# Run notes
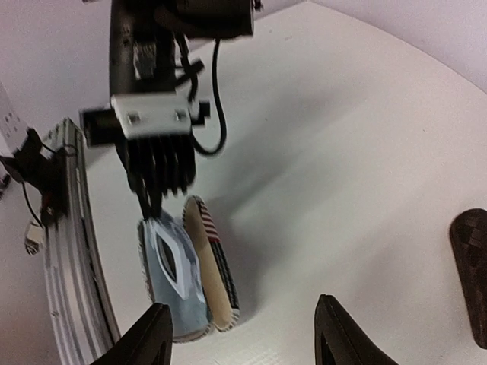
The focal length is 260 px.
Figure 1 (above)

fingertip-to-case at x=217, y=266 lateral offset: left by 0.018 metres
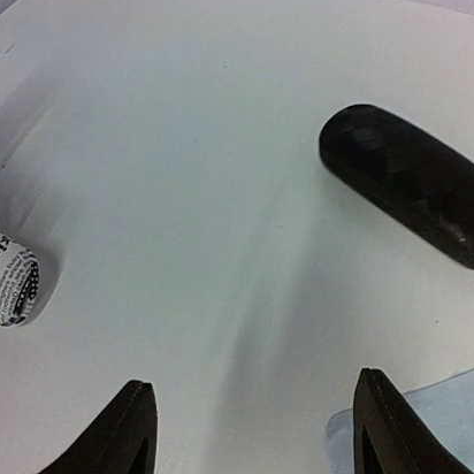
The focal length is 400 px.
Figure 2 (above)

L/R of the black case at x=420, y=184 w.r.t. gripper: right
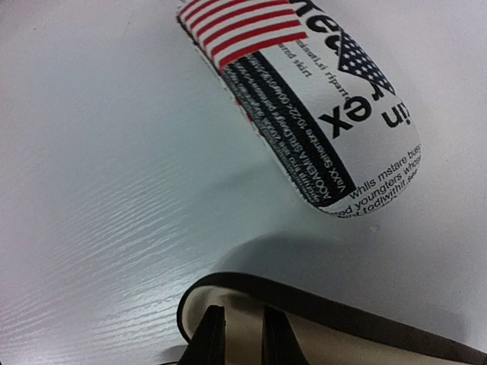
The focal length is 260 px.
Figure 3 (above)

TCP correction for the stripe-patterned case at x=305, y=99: right by 0.026 metres / up by 0.075 metres
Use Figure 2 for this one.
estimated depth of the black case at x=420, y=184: 0.240 metres
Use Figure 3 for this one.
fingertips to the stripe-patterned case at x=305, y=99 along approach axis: 0.037 metres
